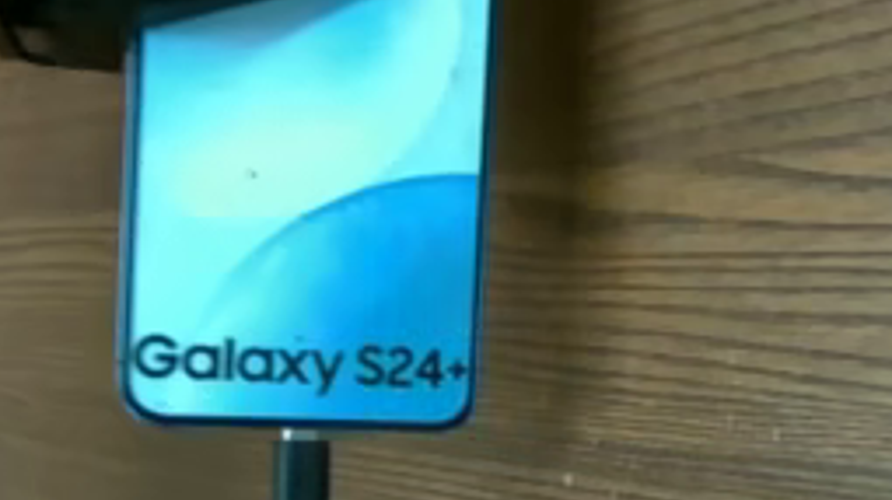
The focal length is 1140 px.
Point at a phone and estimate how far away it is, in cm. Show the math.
Location: (313, 96)
Endpoints: (126, 183), (483, 193)
Apparent size = sqrt((483 - 126)**2 + (193 - 183)**2) = 357 px
Real size ~ 7.3 cm
Depth = focal length * real size / apparent size = 1140 * 7.3 / 357 = 23.3 cm
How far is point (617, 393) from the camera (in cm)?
30.4
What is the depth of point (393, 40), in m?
0.239
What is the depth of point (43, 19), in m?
0.219
